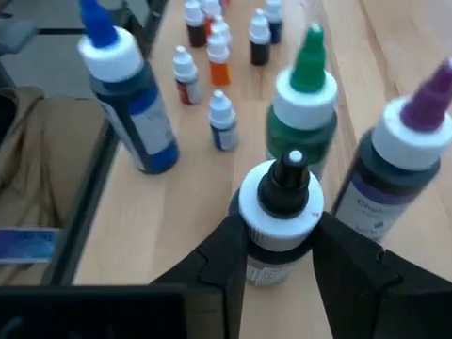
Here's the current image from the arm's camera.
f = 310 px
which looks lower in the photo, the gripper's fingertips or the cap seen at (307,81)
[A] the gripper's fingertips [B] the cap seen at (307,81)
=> A
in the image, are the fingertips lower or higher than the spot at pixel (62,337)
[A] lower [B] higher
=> B
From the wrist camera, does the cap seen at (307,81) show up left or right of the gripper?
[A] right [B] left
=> A
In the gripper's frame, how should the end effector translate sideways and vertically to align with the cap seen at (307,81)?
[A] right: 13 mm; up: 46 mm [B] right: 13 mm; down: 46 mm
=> A
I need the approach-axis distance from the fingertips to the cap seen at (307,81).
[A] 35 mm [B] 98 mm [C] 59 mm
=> A
